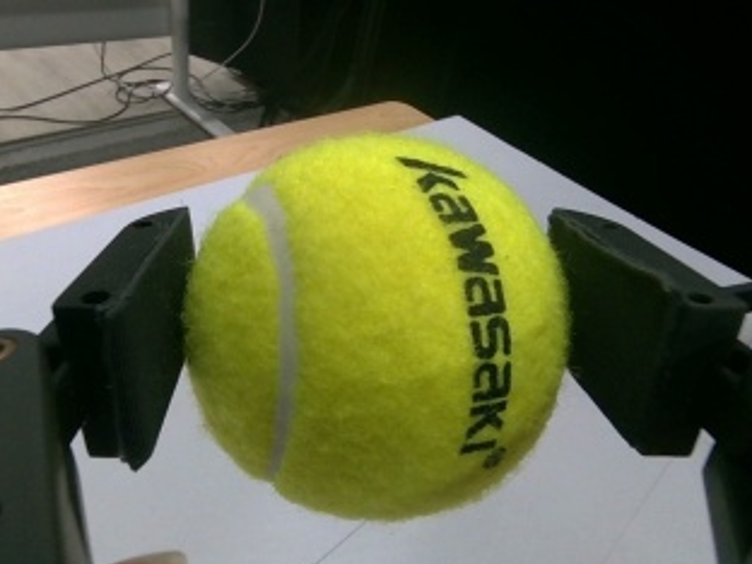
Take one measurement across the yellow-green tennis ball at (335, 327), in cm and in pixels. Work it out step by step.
True span ≈ 6.6 cm
Endpoints: (186, 327), (567, 327)
Span in pixels = 567 − 186 = 381 px
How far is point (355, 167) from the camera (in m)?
0.085
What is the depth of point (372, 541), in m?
0.256
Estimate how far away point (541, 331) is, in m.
0.083
